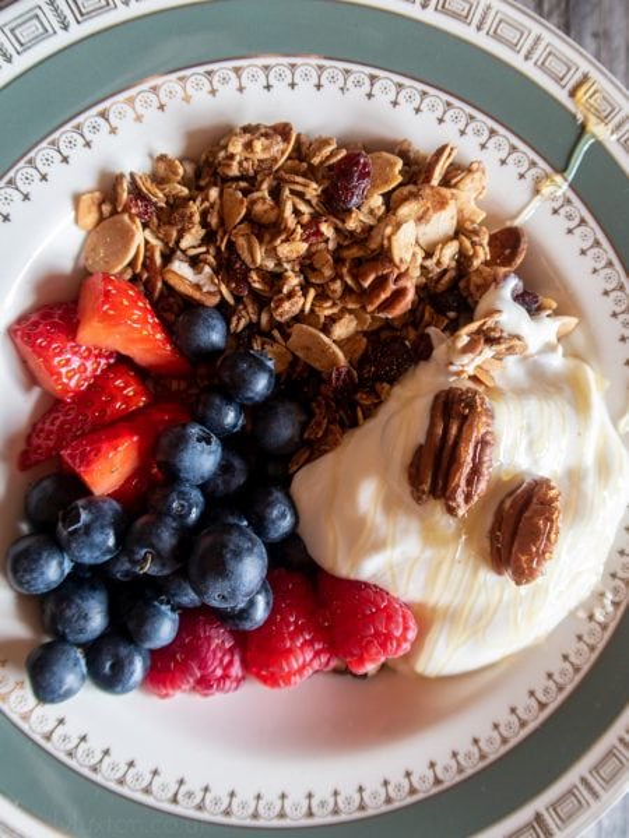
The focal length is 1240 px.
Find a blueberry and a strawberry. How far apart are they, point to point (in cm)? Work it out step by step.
Blueberry: pixel (227, 564), depth ≈ 24.0 cm
Strawberry: pixel (84, 412), depth ≈ 25.3 cm
Gap across the image ≈ 4.2 cm
Depth gap = 25.3 - 24.0 = 1.3 cm
Distance = √(gap across the image² + depth gap²) = √(4.2² + 1.3²) = 4.4 cm
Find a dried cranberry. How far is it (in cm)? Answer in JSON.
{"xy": [348, 182], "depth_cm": 25.3}
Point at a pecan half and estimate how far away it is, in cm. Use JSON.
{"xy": [454, 450], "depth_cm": 24.9}
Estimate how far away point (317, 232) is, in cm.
25.5
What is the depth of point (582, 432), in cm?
26.3
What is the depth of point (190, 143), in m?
0.26
